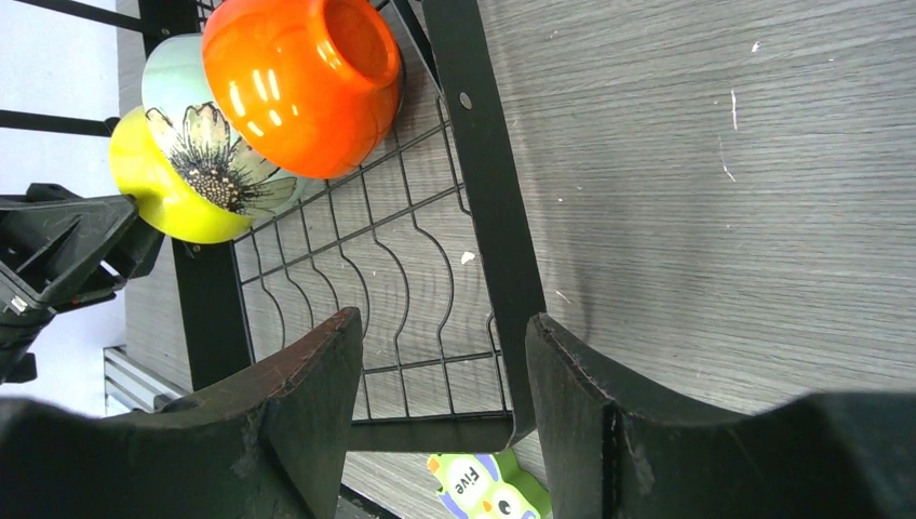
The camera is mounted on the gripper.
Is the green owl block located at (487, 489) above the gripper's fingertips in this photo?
no
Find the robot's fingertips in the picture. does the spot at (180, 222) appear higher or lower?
higher
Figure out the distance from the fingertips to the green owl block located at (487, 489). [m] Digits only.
0.156
